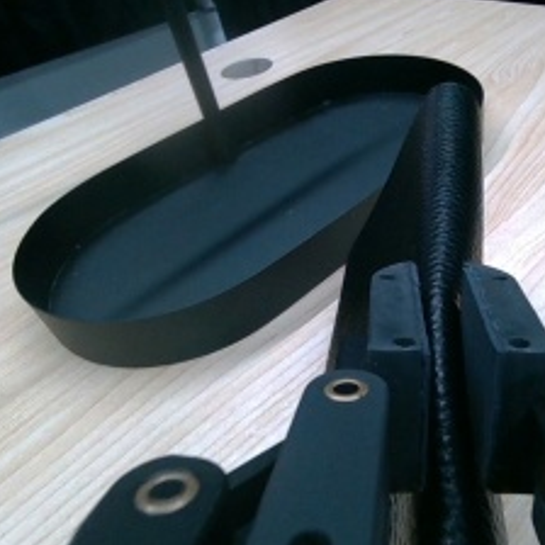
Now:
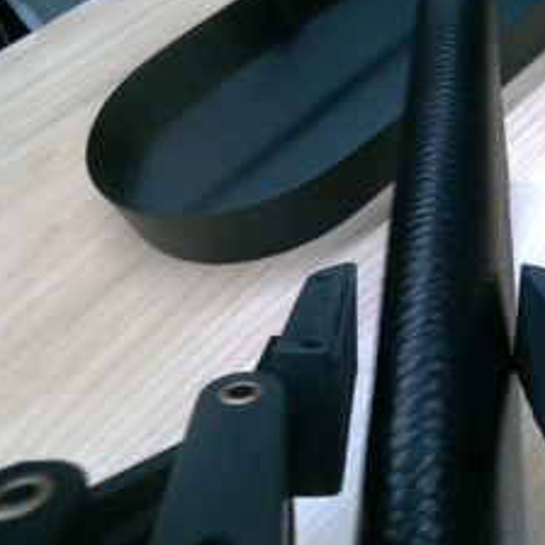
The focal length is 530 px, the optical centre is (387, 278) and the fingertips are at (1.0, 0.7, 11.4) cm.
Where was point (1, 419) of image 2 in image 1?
out of view
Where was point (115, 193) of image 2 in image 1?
[39, 299]
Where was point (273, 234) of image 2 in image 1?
[192, 339]
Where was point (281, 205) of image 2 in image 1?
[199, 312]
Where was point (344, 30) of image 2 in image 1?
[274, 162]
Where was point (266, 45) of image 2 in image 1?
[201, 172]
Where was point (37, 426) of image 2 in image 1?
out of view
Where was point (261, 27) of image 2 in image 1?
[198, 156]
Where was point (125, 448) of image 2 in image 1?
out of view
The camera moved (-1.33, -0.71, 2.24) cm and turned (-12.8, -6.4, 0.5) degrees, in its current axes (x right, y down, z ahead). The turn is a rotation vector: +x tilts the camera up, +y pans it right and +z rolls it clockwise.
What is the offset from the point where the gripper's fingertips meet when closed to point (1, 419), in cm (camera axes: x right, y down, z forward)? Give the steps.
In image 1: out of view, so can't triangulate
Depth: about 20.4 cm
Right of the camera: about -15.0 cm
Down from the camera: about 5.5 cm
Offset = (right, down, depth) - fingertips = (-15.0, 5.5, 20.4) - (1.0, 0.7, 11.4) = (-16.0, 4.8, 9.0) cm
Is that point where the fingertips would close? no
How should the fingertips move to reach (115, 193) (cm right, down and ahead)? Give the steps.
In image 1: (39, 299)
Lens distortion: small
Without the rotation = (39, 299) rotated by (12.8, 6.4, -0.5) degrees = (114, 184)
Disparity in y = 184 - 193 = -9 px, too small to triangulate
Depth: about 25.1 cm
Right of the camera = (x - centre x) * depth / focal length = (115 - 387) * 25.1 / 530 = -12.9 cm
Down from the camera = (y - centre y) * depth / focal length = (193 - 278) * 25.1 / 530 = -4.0 cm
Offset = (right, down, depth) - fingertips = (-12.9, -4.0, 25.1) - (1.0, 0.7, 11.4) = (-13.9, -4.7, 13.7) cm
Is that point where the fingertips would close? no
